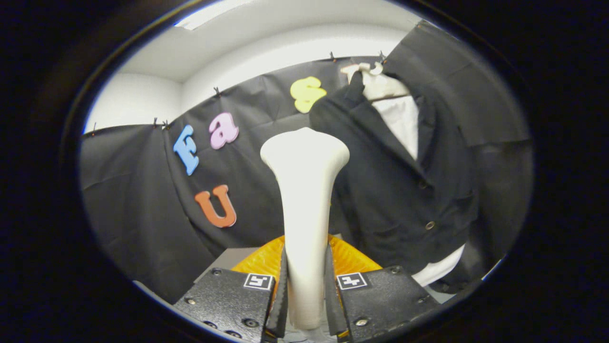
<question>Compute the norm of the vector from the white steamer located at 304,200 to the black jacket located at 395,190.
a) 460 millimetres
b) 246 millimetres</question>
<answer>b)</answer>
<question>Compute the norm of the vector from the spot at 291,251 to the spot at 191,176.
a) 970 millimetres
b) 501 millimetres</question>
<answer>a)</answer>
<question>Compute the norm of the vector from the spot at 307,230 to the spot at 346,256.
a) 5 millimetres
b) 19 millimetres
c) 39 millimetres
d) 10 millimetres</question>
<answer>c)</answer>
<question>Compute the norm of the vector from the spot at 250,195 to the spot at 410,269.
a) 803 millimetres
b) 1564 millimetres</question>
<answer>a)</answer>
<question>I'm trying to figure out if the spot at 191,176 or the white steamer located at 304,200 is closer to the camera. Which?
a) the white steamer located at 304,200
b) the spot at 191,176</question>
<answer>a)</answer>
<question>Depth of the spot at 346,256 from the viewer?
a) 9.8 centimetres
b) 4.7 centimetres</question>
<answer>a)</answer>
